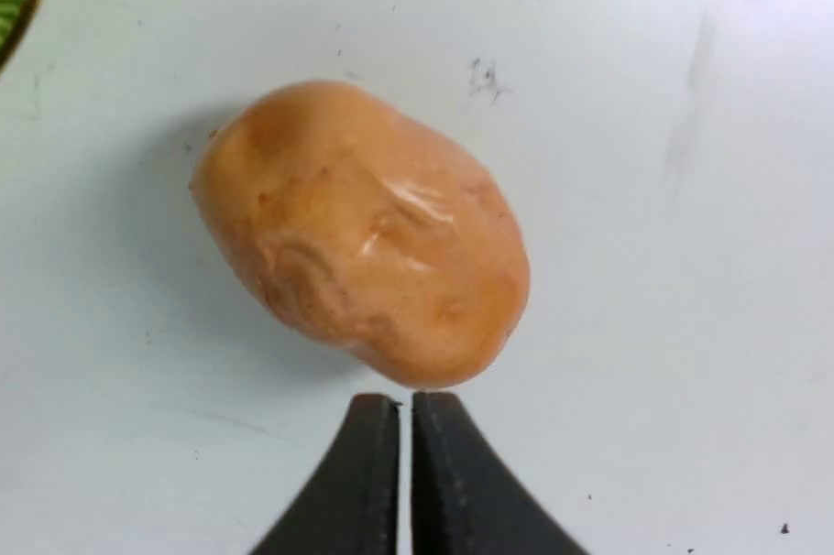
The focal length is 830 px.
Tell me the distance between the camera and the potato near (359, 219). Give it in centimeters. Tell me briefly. Around 21 cm.
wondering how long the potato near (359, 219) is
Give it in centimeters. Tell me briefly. 10 cm.
